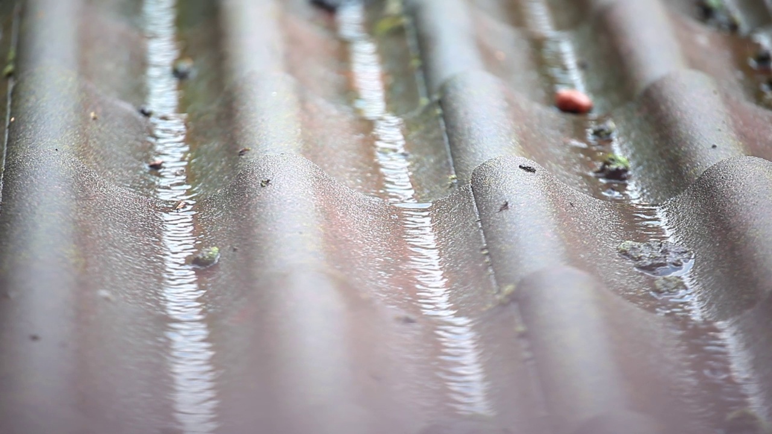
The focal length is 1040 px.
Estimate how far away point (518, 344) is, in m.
0.57
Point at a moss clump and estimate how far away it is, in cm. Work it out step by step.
Location: (655, 255)
Endpoints: (617, 251), (691, 260)
Size in pixels = sqrt((691 - 617)**2 + (260 - 251)**2) = 75 px
Physical size ~ 4.6 cm
Depth = focal length * physical size / size in pixels = 1040 * 4.6 / 75 = 63.8 cm
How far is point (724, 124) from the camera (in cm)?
70.6
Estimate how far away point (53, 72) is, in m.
0.72
